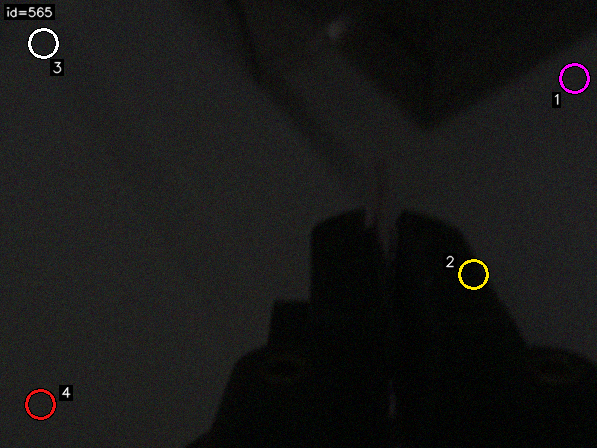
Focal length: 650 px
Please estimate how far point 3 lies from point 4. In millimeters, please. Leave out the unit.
178
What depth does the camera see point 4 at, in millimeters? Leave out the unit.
217
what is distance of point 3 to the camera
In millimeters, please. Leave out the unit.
311
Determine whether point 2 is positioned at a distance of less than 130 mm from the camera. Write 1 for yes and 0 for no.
1
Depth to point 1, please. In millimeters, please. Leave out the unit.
269
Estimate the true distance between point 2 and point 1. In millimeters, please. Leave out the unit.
219
